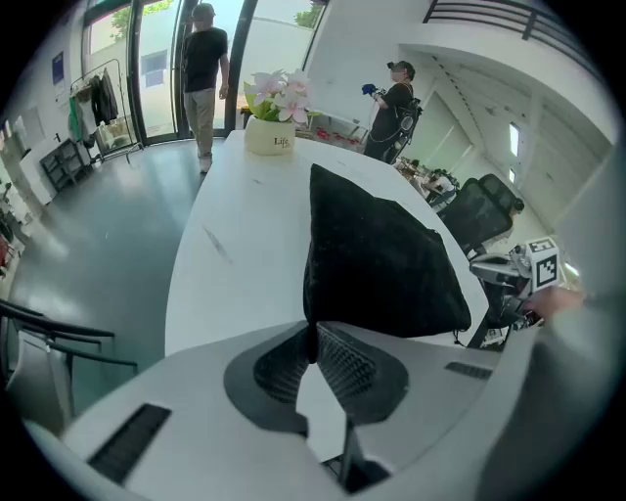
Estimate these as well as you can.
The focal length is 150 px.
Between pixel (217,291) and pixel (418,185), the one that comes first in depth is pixel (217,291).
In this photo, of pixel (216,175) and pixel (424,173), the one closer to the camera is pixel (216,175).
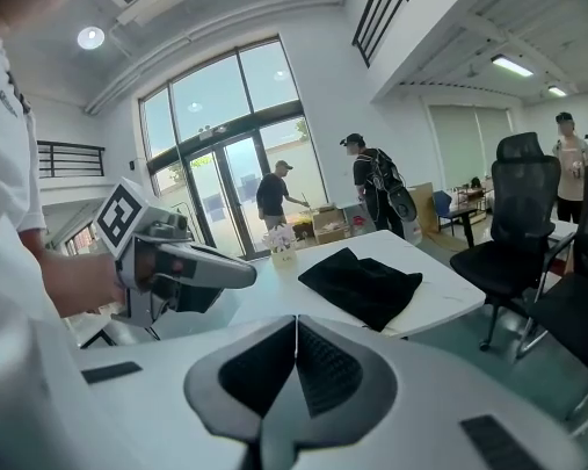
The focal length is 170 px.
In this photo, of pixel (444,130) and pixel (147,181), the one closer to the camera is pixel (444,130).
